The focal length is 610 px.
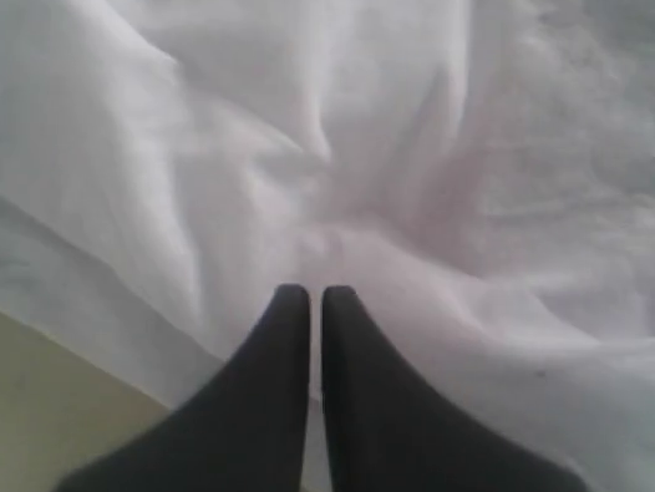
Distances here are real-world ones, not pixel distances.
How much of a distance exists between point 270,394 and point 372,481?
25 mm

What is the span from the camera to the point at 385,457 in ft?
0.211

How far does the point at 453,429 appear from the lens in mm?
73

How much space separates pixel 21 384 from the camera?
178 millimetres

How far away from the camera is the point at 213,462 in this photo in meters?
0.062

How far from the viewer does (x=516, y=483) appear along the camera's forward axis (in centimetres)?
5.9

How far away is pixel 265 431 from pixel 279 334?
0.094ft

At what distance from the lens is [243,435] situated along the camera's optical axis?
0.069 meters

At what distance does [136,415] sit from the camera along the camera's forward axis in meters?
0.181

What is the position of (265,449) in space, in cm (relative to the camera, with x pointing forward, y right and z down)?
(6.5, -0.6, 2.1)

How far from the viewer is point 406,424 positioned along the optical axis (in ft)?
0.240

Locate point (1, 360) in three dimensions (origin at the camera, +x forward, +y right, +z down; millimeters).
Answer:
(177, -92, 32)

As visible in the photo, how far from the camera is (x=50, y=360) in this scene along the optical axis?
0.588ft

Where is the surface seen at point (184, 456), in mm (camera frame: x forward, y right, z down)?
(63, -14, 21)
